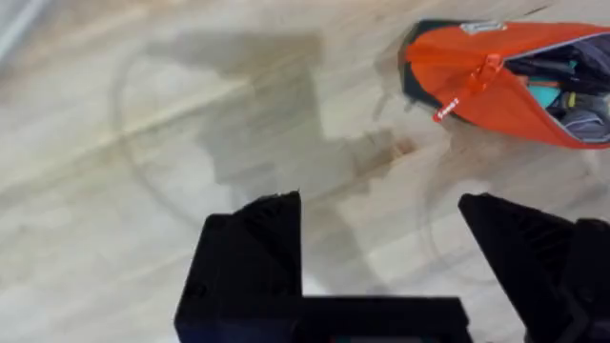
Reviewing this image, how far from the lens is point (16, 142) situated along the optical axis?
33.1 centimetres

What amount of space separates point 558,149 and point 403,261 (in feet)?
0.759

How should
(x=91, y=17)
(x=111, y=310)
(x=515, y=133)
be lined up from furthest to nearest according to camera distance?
(x=111, y=310) → (x=515, y=133) → (x=91, y=17)

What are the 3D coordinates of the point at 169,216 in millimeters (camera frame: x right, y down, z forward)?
(-141, 44, 368)

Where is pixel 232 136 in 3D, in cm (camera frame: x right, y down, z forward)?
(-7.3, -4.0, 36.0)

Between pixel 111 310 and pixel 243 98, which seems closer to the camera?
pixel 243 98

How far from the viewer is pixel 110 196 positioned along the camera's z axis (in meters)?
0.354

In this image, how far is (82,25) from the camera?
318mm

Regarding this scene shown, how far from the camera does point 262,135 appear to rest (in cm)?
36.4

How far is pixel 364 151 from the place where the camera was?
0.385 m

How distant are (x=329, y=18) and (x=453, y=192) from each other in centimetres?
24.3

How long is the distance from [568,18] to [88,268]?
0.589 metres

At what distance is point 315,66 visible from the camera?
1.170ft

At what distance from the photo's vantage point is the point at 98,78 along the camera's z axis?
12.98 inches

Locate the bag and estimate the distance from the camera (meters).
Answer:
[496,80], 0.293 meters

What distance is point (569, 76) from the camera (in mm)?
361

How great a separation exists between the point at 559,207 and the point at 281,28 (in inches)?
15.90

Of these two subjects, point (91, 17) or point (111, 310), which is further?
point (111, 310)
